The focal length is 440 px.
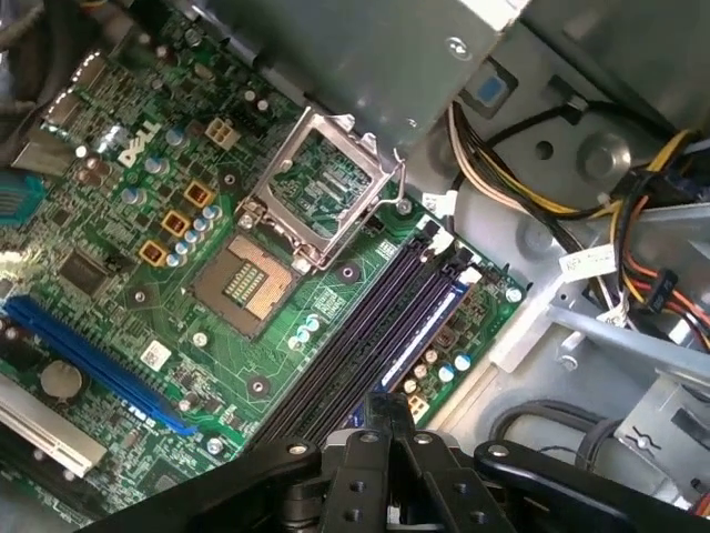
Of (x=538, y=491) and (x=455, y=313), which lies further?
(x=455, y=313)

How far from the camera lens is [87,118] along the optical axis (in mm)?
215

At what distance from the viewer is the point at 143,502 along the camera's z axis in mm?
84

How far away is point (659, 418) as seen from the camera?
18.8 centimetres

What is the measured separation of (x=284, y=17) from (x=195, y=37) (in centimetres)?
8.7

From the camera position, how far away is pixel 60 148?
20.4 cm

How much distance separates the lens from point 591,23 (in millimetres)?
200

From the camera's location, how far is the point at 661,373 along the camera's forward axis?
18.5 cm

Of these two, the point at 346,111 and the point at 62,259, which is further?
the point at 62,259

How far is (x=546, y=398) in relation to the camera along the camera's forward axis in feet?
0.81

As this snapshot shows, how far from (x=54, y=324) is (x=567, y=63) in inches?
11.60

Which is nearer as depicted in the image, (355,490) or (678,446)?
(355,490)

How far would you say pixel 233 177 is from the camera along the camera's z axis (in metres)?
0.22

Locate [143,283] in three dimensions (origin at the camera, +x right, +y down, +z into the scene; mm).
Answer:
(-107, 6, 221)

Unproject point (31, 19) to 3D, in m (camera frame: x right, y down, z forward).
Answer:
(-0.103, -0.080, 0.138)

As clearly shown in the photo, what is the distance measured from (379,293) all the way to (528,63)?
0.14 m

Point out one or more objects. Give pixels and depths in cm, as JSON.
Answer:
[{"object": "narrow purple-toned strip", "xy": [419, 337], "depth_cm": 20.2}]
